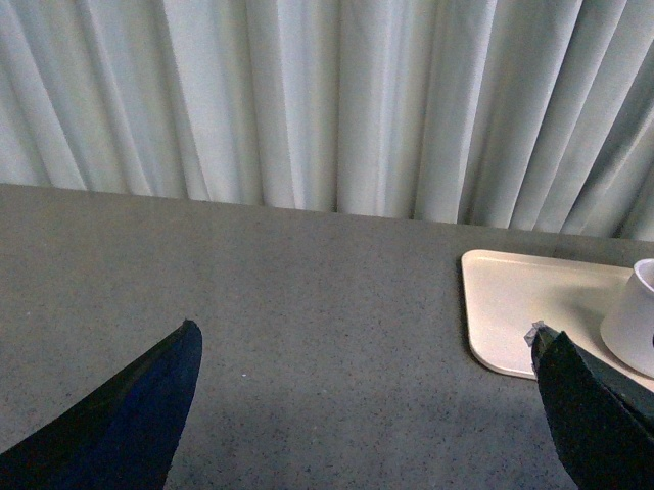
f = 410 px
Q1. Relative to my fingertips, how far to the side is the mug @ (627,326)?
A1. right 0.279 metres

Q2. Moving forward 0.1 metres along where it's aimed, does the hand stay short of the mug @ (627,326)?
A2. yes

